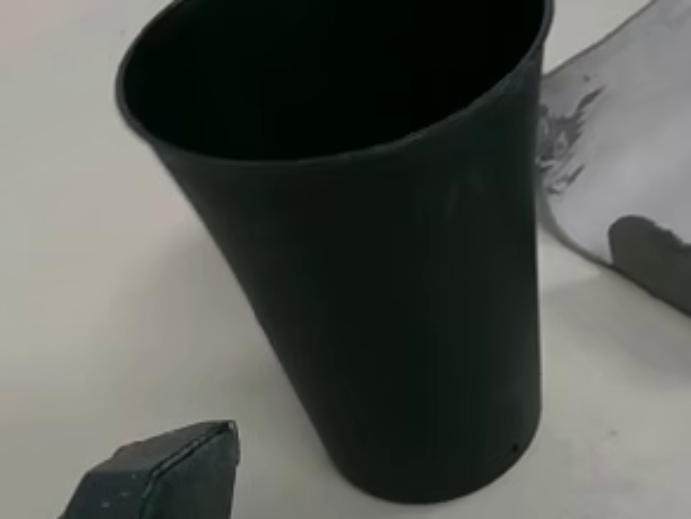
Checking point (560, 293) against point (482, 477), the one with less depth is point (482, 477).
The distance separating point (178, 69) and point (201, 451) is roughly 10.0 centimeters.
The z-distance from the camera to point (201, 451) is 9.2 centimeters.
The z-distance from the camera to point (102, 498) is 7.6 centimeters.
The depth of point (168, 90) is 17.1 centimeters.
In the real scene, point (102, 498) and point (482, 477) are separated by 13.3 centimeters, point to point.
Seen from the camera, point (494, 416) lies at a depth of 18.7 centimeters.
